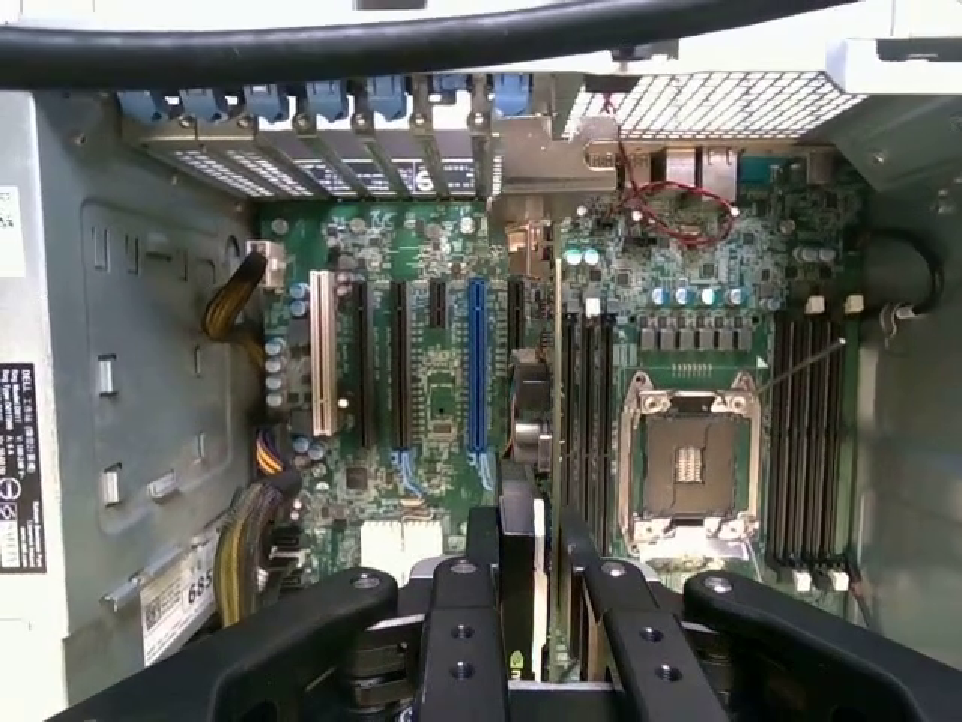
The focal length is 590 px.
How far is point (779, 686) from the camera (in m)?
0.092
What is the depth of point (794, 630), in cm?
8.8
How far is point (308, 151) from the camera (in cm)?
22.3
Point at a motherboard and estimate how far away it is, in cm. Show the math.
Location: (423, 319)
Edges: (264, 361), (855, 378)
Apparent span = √((855 − 264)² + (378 − 361)²) = 591 px
Physical span ≈ 31.8 cm
Depth = focal length × physical span ÷ apparent span = 590 × 31.8 ÷ 591 = 31.7 cm
